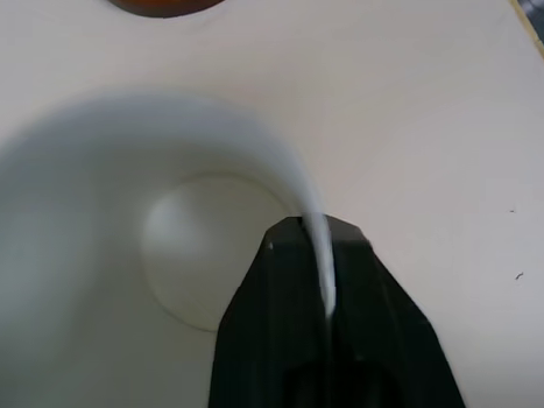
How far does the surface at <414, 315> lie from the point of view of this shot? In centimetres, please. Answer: around 6.5 centimetres
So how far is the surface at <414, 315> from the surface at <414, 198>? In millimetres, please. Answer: around 121 millimetres
